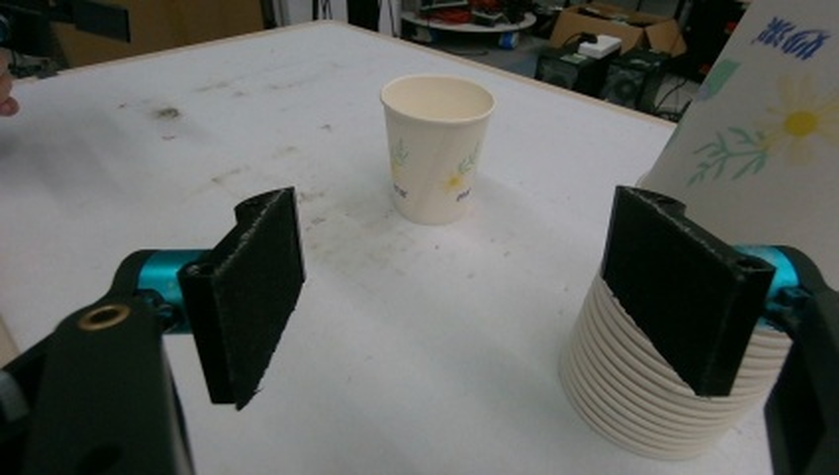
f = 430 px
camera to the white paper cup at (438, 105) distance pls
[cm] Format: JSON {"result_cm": 29.4}
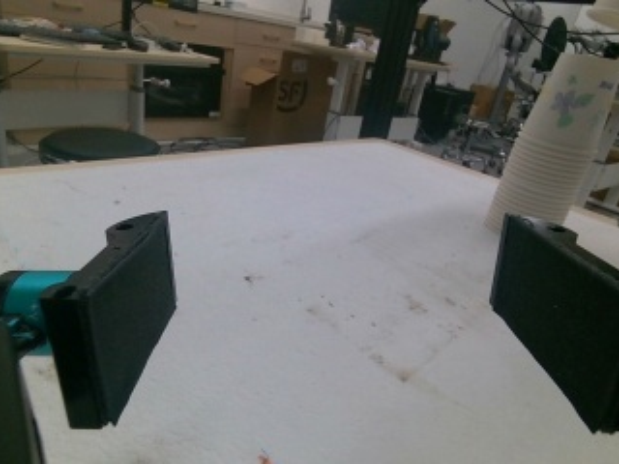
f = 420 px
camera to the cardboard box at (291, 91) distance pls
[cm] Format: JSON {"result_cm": 264.1}
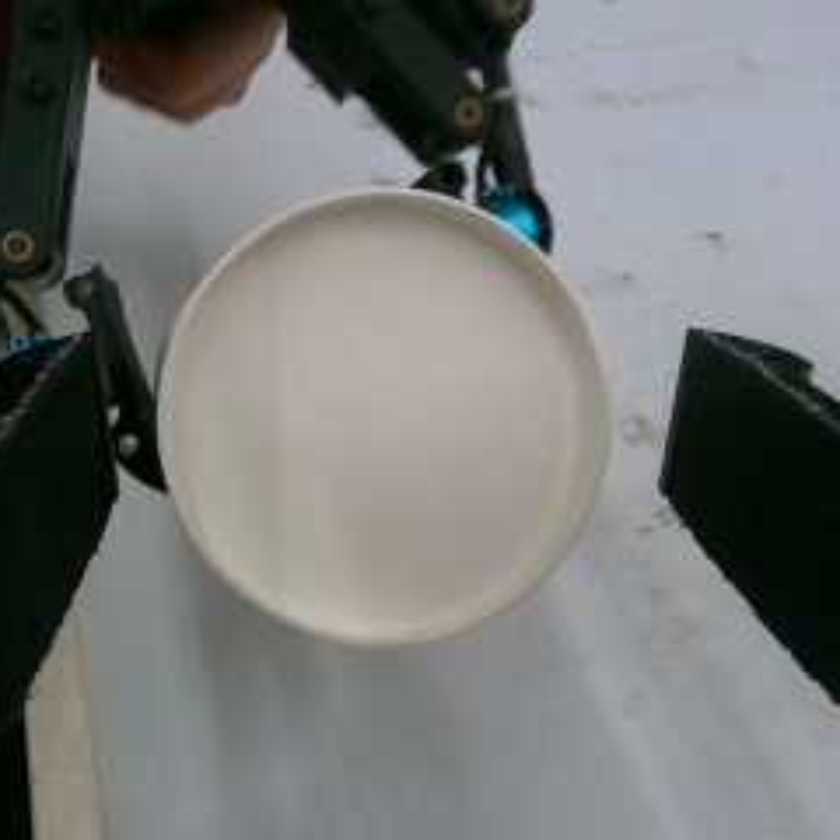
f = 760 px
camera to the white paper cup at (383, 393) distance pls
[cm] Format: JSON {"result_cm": 9.9}
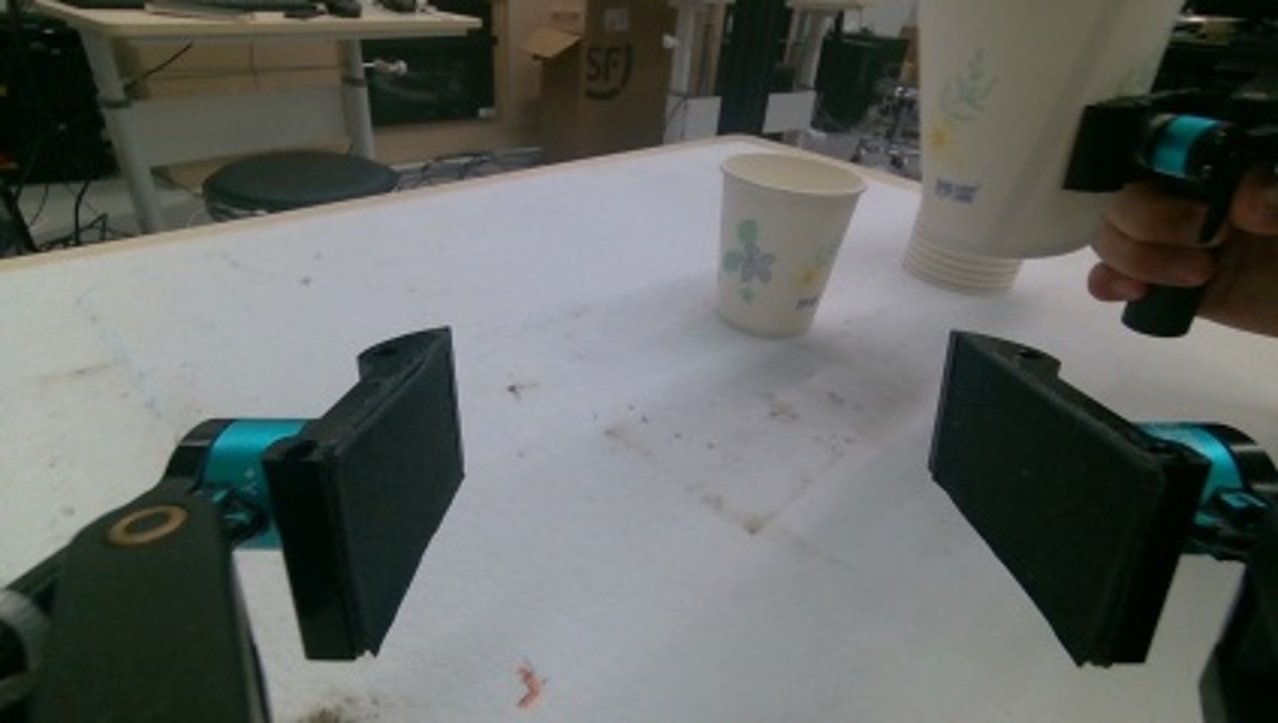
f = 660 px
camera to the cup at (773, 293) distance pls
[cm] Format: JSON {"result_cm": 32.9}
